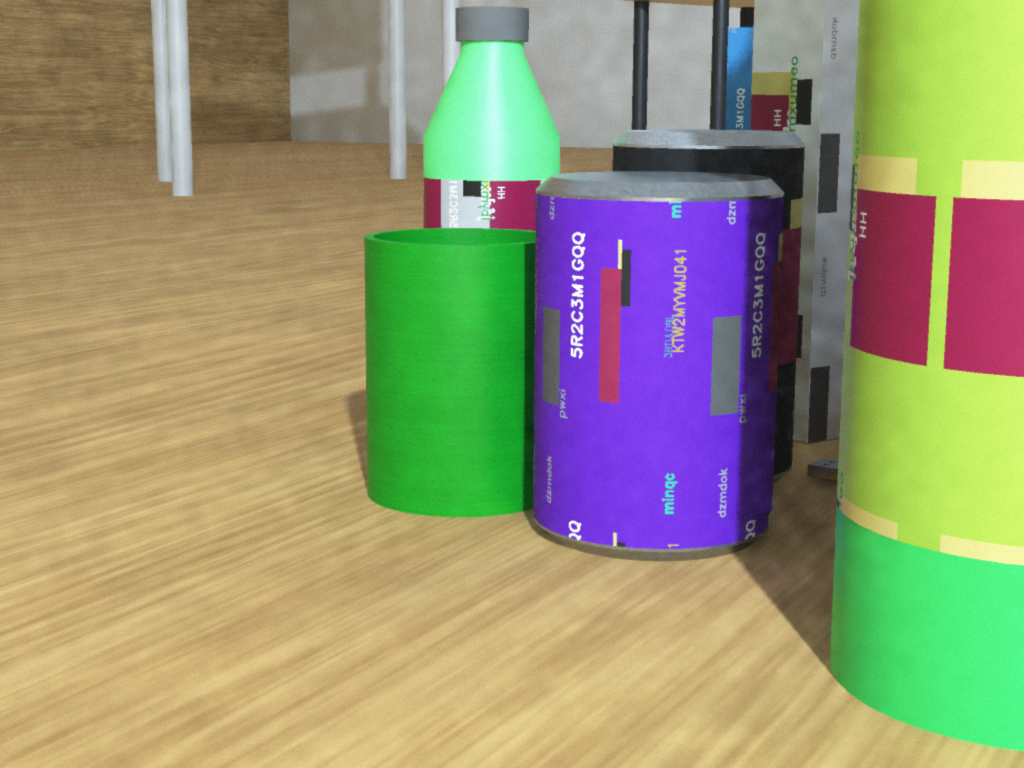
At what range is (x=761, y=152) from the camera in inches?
19.63

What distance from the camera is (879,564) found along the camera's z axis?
1.087ft

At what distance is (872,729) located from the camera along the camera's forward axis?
12.84 inches

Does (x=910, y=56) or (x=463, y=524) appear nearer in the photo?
(x=910, y=56)

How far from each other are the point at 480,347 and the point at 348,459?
10.9 cm

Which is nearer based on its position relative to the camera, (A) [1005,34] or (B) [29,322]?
(A) [1005,34]

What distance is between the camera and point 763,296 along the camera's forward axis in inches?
17.28

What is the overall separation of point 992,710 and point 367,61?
4381 millimetres

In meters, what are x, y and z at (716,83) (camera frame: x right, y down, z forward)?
(0.119, -0.175, 0.885)

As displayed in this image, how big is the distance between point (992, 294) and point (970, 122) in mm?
34

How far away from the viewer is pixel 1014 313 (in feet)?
0.99

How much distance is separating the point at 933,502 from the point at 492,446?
0.19m

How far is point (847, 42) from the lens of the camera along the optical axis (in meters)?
0.57

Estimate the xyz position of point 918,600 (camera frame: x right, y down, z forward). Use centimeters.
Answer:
(8.7, 4.6, 32.3)

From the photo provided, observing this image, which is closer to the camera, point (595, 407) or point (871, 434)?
point (871, 434)

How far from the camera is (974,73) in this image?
0.980 feet

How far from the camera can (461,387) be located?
0.48 meters

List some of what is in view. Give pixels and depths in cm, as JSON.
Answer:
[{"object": "can", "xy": [656, 361], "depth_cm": 42.9}]
